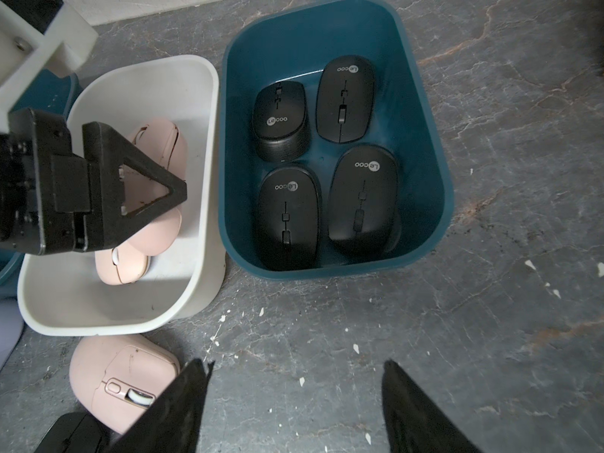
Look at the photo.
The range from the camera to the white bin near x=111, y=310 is 240 millimeters.
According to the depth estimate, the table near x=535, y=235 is 214 millimeters from the camera.
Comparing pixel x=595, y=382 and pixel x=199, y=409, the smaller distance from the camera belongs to pixel x=199, y=409.
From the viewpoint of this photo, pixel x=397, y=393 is 84 millimeters away.
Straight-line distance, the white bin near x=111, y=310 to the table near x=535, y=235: 383 millimeters.
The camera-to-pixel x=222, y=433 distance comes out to 203 millimeters.
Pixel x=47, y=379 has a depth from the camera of 238 millimeters.
